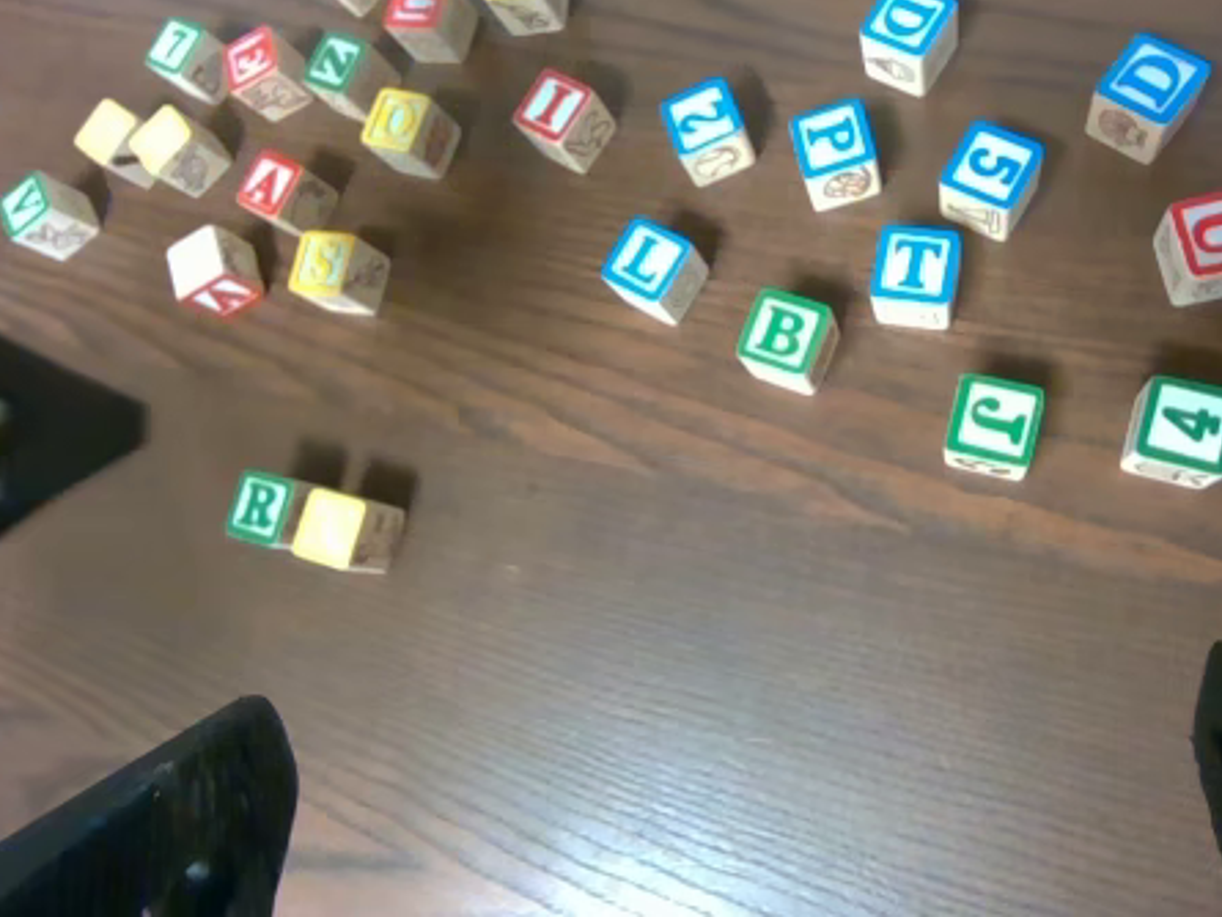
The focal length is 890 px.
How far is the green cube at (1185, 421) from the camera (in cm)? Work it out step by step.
Real size ≈ 3.5 cm
Edge pixels: (1171, 480), (1196, 381)
Size in pixels = √((1196 − 1171)² + (480 − 381)²) = 102 px
Depth = focal length × real size / size in pixels = 890 × 3.5 / 102 = 30.5 cm
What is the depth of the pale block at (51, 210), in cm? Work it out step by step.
Real size ≈ 3.7 cm
Edge pixels: (33, 247), (64, 186)
Size in pixels = √((64 − 33)² + (247 − 186)²) = 68 px
Depth = focal length × real size / size in pixels = 890 × 3.7 / 68 = 48.4 cm
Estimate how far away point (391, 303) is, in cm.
43.5
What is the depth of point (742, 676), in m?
0.350
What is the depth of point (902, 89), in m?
0.388
